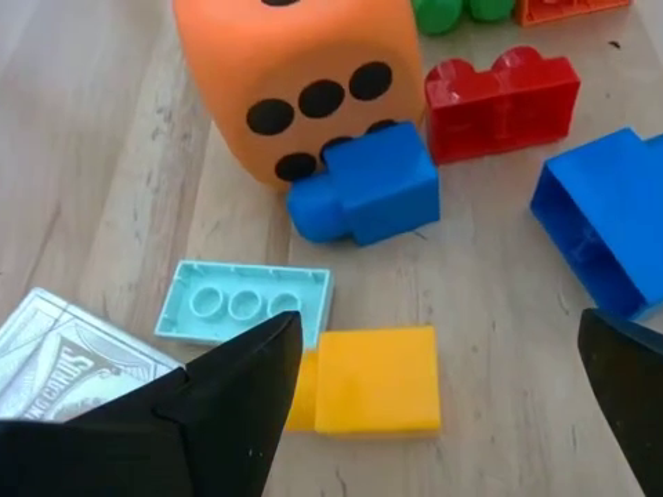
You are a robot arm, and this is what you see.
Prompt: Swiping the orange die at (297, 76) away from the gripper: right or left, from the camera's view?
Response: Left

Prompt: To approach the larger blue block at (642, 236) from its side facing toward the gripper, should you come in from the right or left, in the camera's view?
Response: Left

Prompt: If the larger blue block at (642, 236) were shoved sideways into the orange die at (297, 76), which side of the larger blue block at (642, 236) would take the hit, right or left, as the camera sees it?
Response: Left

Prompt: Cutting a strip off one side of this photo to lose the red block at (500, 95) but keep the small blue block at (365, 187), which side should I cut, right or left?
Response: Right

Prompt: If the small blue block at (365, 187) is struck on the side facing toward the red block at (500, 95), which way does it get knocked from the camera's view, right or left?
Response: Left

